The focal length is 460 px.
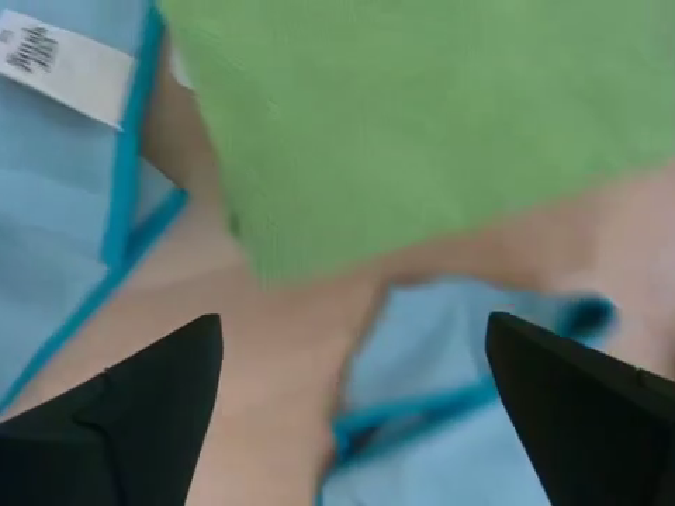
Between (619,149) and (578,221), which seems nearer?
(619,149)

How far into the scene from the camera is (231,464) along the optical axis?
0.219 meters

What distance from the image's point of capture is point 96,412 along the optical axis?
60mm

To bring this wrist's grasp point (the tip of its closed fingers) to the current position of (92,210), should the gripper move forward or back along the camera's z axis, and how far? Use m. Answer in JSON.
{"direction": "forward", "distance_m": 0.023}

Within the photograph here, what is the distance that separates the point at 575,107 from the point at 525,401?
13.6cm

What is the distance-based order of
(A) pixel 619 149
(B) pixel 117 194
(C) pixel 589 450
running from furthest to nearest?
(A) pixel 619 149, (B) pixel 117 194, (C) pixel 589 450

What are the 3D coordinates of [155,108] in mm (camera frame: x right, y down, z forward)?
(-60, -48, 147)

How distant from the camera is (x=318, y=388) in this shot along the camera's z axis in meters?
0.219

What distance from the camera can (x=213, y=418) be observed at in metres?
0.204

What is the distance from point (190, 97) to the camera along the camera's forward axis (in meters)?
0.150

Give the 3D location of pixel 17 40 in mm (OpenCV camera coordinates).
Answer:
(-86, -57, 117)

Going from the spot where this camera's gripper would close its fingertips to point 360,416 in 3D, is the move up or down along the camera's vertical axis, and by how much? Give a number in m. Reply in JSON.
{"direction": "down", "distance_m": 0.053}

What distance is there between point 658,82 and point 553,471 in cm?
17.7

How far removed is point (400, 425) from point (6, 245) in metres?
0.177

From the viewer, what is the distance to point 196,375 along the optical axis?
8.8 cm

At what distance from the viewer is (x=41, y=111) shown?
0.121 m

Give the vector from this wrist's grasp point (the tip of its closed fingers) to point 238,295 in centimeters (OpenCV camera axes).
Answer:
(-4.5, -0.3, 7.5)

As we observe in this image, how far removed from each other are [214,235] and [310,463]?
139 millimetres

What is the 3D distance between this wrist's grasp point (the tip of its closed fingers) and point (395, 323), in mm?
101

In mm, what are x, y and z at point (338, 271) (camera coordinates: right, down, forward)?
(0, 8, 198)

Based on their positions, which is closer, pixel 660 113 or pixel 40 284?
pixel 40 284

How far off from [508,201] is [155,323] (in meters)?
0.150

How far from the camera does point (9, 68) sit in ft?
0.378

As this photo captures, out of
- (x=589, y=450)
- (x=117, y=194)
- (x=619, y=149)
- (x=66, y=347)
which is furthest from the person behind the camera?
(x=619, y=149)

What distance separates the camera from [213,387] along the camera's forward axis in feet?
0.324

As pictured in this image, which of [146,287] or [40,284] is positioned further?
[146,287]
